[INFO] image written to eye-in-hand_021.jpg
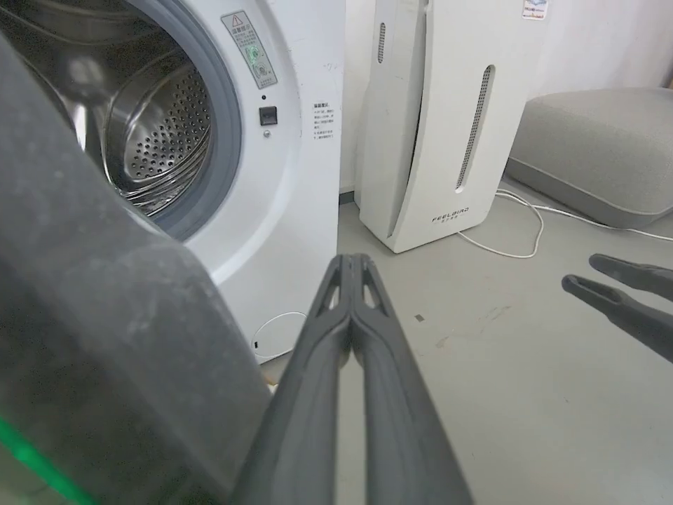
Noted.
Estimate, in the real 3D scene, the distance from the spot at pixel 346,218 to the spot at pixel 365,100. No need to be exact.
0.36 m

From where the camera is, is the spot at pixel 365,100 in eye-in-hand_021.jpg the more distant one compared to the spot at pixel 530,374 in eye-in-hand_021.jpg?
Yes

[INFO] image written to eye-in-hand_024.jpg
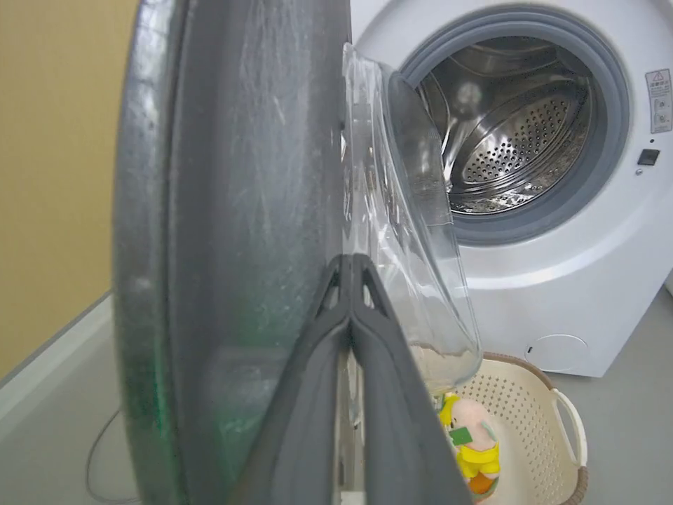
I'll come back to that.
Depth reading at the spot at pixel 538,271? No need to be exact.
0.56 m

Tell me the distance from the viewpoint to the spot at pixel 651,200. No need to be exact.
0.44 m

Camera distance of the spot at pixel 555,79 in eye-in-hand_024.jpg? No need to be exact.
0.69 m

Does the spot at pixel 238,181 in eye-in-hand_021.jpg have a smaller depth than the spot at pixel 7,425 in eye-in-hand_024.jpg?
Yes

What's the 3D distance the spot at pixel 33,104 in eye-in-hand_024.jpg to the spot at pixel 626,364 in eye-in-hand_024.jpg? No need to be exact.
1.35 m

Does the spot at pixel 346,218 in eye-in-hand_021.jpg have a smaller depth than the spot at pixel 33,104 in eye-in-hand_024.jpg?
No

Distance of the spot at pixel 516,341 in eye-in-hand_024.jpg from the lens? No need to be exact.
0.64 m

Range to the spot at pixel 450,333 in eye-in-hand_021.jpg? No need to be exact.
0.77 m

